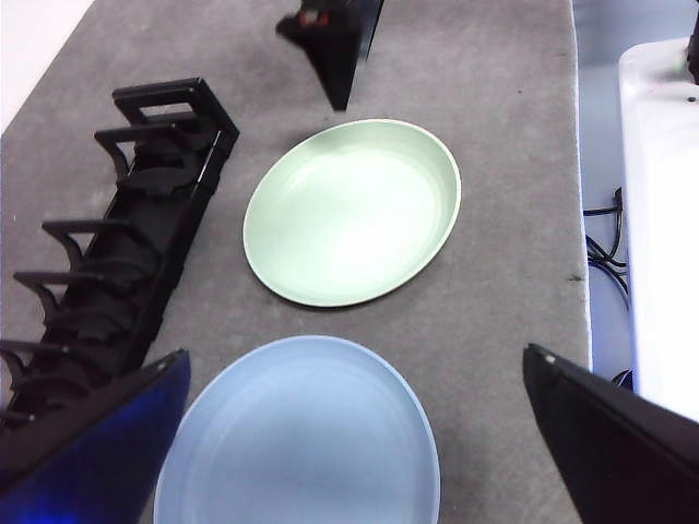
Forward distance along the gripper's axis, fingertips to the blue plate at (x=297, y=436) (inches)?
I'd say 7.0 inches.
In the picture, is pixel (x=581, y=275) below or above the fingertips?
Pixel (x=581, y=275) appears above the fingertips in the picture.
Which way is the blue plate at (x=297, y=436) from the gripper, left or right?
Pretty sure it's left.
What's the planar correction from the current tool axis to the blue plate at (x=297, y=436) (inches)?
Go 1.7 inches left and 6.8 inches down.
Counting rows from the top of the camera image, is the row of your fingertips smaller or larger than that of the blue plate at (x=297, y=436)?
The row number is smaller for the fingertips.
